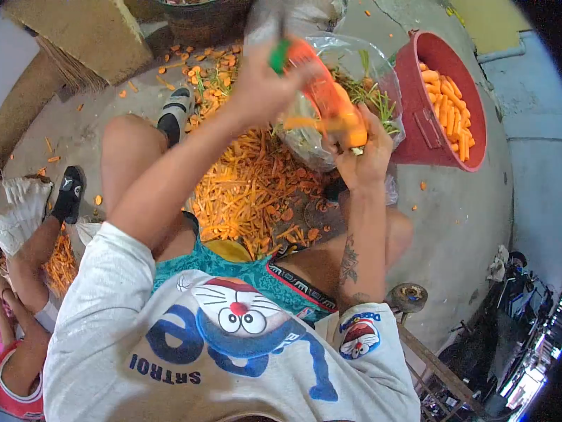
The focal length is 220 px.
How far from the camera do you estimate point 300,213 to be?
2.931ft

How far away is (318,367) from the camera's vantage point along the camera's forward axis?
0.201 metres

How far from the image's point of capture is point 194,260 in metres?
0.400

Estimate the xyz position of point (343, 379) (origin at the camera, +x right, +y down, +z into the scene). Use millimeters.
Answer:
(82, 199, 193)

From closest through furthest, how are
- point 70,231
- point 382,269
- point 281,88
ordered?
point 281,88, point 382,269, point 70,231

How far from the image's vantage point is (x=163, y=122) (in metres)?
0.629

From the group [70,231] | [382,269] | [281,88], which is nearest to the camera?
[281,88]

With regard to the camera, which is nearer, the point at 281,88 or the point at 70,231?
the point at 281,88

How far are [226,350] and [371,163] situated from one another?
0.959ft

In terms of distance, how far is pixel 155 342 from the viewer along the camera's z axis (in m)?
0.151

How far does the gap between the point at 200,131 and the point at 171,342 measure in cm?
23.4

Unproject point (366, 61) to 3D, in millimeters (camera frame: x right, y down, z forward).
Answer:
(255, -422, 470)

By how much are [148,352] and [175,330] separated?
0.047 m

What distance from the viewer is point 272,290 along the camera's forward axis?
43.8 cm

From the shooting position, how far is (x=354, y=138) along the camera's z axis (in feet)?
0.840

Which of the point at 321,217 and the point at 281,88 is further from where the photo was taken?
the point at 321,217

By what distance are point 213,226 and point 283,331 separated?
2.051 feet

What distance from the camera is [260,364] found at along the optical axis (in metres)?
0.203

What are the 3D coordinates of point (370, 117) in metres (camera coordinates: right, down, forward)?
(0.121, -0.123, 0.249)

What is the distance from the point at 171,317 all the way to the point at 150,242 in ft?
0.365

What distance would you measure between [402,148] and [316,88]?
90.8 cm

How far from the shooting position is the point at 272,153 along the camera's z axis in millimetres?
797
